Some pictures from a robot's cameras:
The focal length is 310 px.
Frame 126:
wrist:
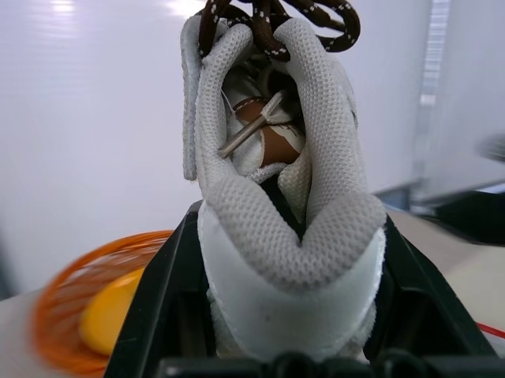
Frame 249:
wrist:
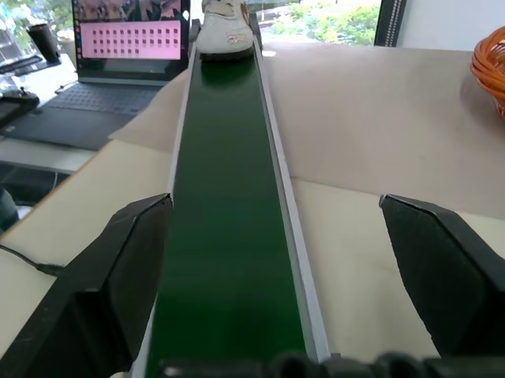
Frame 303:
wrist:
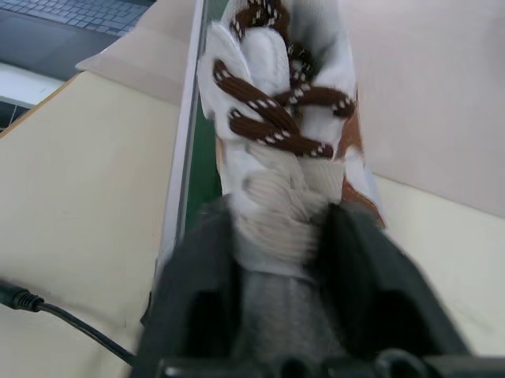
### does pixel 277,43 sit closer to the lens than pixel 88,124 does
yes

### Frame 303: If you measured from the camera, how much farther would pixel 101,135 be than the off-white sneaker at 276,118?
17.3 centimeters

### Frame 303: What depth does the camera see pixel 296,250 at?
8.0 centimeters

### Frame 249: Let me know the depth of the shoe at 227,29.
40.4 centimeters

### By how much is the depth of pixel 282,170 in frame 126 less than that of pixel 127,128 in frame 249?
32.9 centimeters

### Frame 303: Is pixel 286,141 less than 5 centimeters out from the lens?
no

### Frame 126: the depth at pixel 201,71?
8.8 centimeters

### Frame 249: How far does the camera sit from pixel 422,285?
7.9 centimeters

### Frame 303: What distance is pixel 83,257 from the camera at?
19.4 centimeters

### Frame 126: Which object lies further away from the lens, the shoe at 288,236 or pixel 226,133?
pixel 226,133

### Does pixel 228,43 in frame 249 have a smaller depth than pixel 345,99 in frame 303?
no

